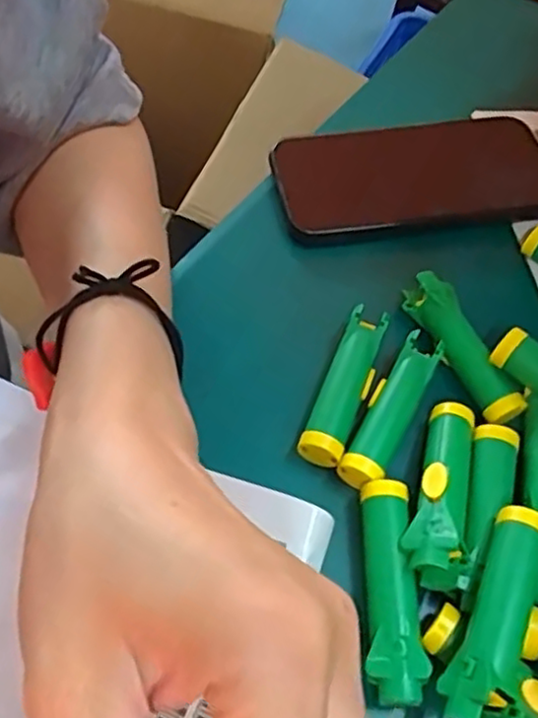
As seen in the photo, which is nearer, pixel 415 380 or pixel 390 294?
pixel 415 380

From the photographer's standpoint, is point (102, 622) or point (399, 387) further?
point (399, 387)

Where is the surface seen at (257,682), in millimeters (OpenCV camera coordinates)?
(-2, 60, 128)

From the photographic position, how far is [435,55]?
611mm

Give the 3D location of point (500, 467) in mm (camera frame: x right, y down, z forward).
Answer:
(98, 46, 297)

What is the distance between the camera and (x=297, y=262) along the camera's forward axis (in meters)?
0.38

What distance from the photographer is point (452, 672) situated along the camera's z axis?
239mm

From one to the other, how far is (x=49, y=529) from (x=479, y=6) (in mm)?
563

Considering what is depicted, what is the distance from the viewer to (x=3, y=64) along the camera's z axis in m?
0.26

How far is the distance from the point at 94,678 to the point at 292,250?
0.28 metres

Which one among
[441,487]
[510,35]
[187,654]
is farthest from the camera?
[510,35]

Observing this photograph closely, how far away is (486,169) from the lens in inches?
15.95

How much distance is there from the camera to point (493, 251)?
394mm

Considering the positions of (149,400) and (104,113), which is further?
(104,113)

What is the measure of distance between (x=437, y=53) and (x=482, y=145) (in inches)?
9.42

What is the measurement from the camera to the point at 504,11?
1.798ft

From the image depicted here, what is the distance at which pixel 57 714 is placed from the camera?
0.14 m

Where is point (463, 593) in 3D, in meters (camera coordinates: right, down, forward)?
(0.074, 0.089, 0.266)

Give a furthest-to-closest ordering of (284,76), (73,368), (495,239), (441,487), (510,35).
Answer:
(284,76), (510,35), (495,239), (441,487), (73,368)

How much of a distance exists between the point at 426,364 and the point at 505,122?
20.2cm

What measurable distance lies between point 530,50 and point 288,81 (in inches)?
16.11

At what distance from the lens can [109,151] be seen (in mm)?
292

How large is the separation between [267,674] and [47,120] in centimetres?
23.0
